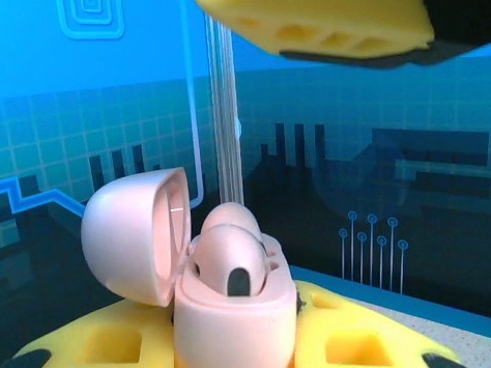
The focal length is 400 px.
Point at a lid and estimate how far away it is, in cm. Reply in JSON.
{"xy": [136, 222], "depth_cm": 6.2}
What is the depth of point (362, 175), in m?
0.726
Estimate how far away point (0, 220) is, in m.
0.540
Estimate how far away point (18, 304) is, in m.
0.565
